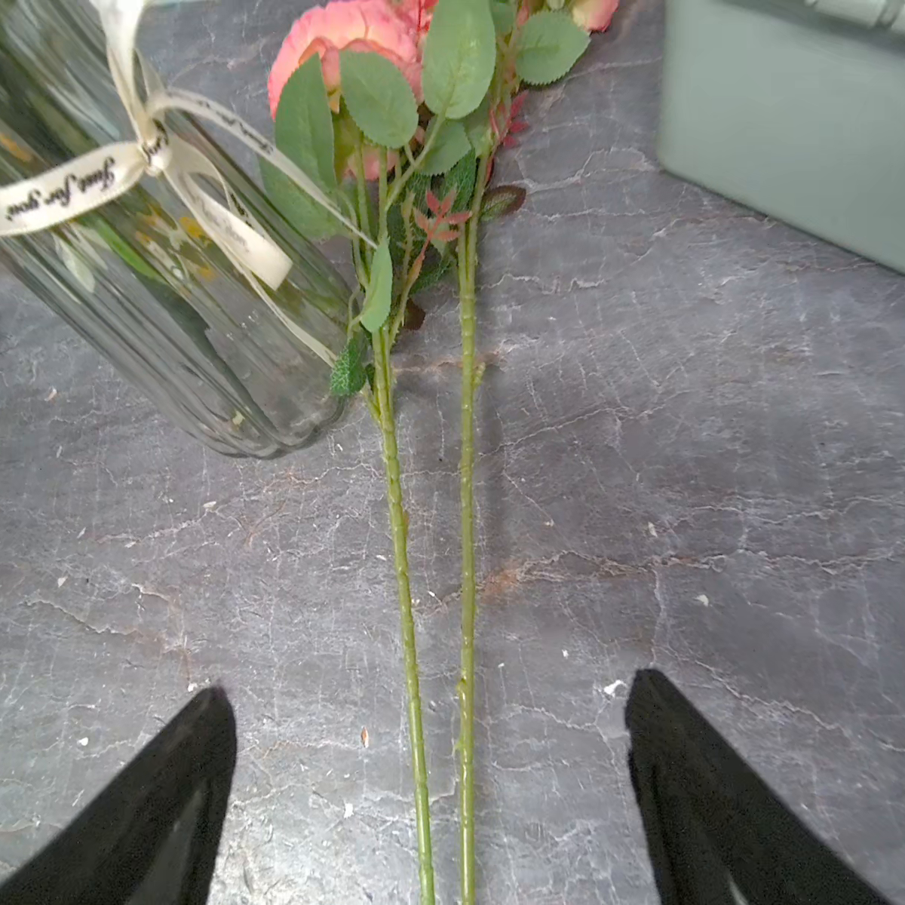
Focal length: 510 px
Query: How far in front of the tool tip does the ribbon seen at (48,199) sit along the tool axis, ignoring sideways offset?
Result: 3.1 inches from the fingertips.
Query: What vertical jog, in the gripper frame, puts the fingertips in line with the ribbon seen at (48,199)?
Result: The gripper should go 3.2 inches up.
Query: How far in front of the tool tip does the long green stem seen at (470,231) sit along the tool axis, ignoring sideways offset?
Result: 8.6 inches from the fingertips.
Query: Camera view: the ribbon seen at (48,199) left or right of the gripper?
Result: Left.
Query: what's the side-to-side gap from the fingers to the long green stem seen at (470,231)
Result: 0.9 inches to the right, approximately.
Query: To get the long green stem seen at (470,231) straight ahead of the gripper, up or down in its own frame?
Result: It's up in the gripper's frame.
